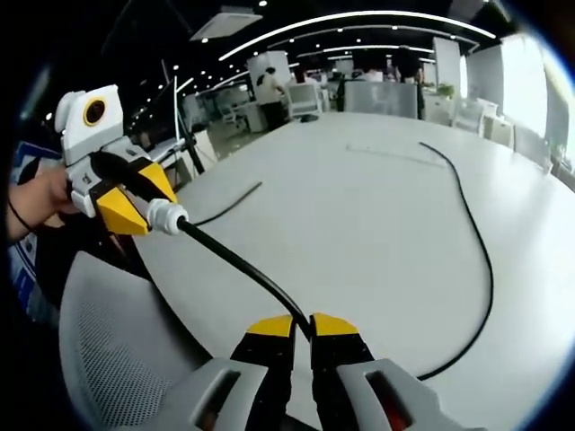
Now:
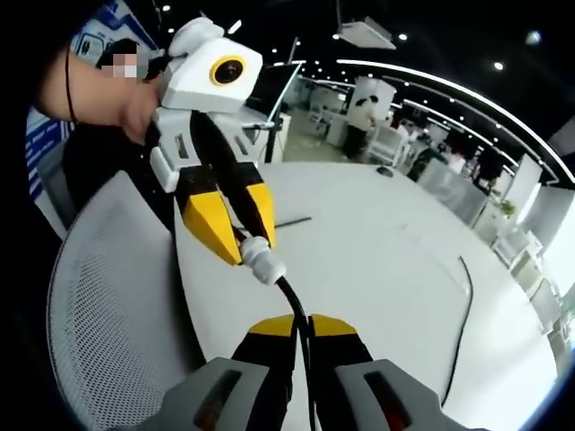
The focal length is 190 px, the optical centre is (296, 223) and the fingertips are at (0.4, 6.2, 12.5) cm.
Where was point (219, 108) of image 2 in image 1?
[106, 140]
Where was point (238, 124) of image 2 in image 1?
[127, 140]
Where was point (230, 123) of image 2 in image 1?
[120, 144]
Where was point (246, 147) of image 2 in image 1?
[136, 151]
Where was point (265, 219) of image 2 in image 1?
[160, 185]
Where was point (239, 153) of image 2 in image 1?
[130, 157]
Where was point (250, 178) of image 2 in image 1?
[141, 166]
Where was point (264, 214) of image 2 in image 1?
[158, 182]
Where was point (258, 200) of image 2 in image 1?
[149, 175]
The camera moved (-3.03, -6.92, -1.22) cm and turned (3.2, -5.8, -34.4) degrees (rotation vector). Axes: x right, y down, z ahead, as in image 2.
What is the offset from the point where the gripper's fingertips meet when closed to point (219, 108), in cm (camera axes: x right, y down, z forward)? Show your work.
In image 1: (106, 140)
Lens distortion: too large to triangulate
Depth by eye ≈ 14.3 cm
Right of the camera ≈ -7.1 cm
Down from the camera ≈ -10.8 cm
Offset = (right, down, depth) - fingertips = (-7.1, -10.8, 14.3) - (0.4, 6.2, 12.5) = (-7.5, -17.0, 1.8) cm
If I closed now, would that point be between the fingertips? no
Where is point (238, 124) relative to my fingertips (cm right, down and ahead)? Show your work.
In image 1: (127, 140)
Lens distortion: too large to triangulate
Depth by eye ≈ 16.1 cm
Right of the camera ≈ -5.6 cm
Down from the camera ≈ -9.7 cm
Offset = (right, down, depth) - fingertips = (-5.6, -9.7, 16.1) - (0.4, 6.2, 12.5) = (-6.0, -15.9, 3.6) cm
If I closed now, would that point be between the fingertips? no
